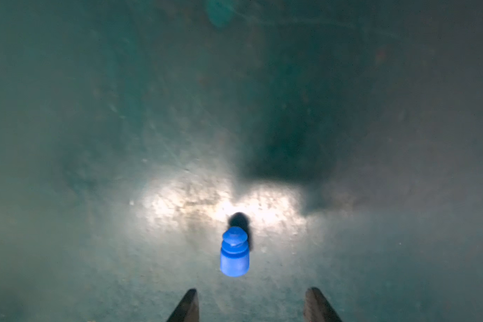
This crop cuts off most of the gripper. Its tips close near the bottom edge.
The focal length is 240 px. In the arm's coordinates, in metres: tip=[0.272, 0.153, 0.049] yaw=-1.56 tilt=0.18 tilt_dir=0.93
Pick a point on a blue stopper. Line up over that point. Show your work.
Blue stopper: pixel (235, 261)
Spot straight below the gripper: (260, 244)
Gap right in the picture ≈ -0.012 m
Gap up in the picture ≈ -0.004 m
Picture right, in the arm's axes = (cos(yaw), sin(yaw)) = (cos(-1.56), sin(-1.56)) = (0.011, -1.000)
Picture up, in the arm's axes = (-sin(yaw), cos(yaw)) = (1.000, 0.011)
Move = gap right × picture right + gap up × picture up = -0.012 × (0.011, -1.000) + (-0.004) × (1.000, 0.011) = (-0.004, 0.012) m
Goal = tip + move = (0.272, 0.153) + (-0.004, 0.012) = (0.268, 0.165) m
Distance to move = √((-0.004)² + 0.012²) = 0.013 m
Lined up already (within 0.02 m)? 0.013 < 0.02, so yes
